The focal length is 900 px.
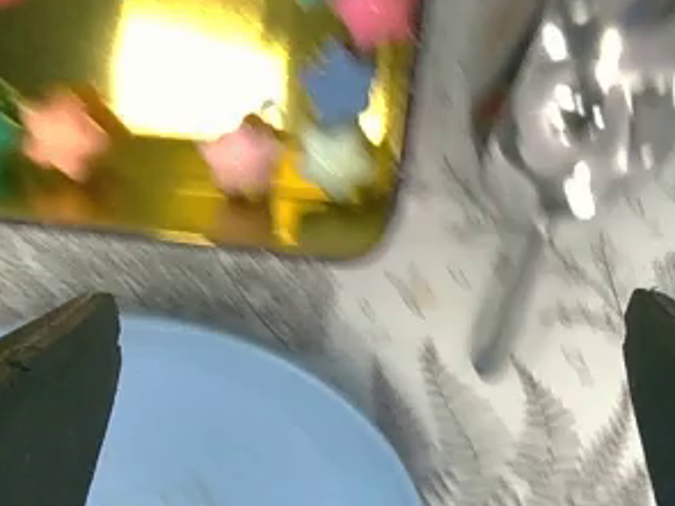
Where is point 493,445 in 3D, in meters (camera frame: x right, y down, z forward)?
(0.057, 0.069, 0.329)

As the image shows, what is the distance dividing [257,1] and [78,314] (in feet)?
0.49

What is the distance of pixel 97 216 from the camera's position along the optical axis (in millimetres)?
268

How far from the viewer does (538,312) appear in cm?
30.6

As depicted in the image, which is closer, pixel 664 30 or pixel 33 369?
pixel 33 369

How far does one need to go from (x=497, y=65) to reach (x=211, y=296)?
12.3cm

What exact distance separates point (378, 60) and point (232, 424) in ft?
0.46

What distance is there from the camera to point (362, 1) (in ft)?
0.82

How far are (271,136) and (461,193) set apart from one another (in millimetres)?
65

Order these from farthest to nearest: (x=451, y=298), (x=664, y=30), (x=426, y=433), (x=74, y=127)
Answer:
(x=426, y=433) > (x=451, y=298) > (x=74, y=127) > (x=664, y=30)

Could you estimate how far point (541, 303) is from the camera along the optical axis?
0.997ft

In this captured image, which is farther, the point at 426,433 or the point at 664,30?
the point at 426,433

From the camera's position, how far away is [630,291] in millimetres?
300

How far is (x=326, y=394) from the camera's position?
29.2 centimetres

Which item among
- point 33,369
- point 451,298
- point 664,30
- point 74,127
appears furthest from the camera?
point 451,298

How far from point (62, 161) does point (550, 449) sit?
0.20 m

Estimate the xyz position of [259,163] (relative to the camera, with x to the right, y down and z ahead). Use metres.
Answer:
(-0.023, -0.027, 0.271)

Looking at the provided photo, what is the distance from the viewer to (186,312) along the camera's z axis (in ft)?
1.03

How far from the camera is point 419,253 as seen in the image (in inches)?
11.77

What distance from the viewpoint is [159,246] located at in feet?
1.00

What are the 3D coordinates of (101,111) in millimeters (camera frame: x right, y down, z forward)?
(-72, -44, 277)

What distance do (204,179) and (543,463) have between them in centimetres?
16.2

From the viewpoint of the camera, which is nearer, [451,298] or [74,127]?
[74,127]
